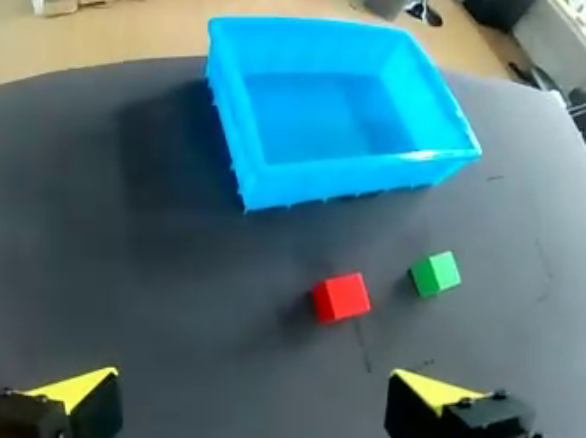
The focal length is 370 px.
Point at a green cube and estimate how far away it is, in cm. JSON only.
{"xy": [437, 271], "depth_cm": 28.4}
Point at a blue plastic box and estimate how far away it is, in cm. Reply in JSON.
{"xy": [335, 108], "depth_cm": 35.9}
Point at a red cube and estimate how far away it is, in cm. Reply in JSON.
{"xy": [338, 298], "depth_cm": 25.9}
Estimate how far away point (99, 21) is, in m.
1.284
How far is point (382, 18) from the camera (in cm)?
170.3
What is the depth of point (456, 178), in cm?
36.9
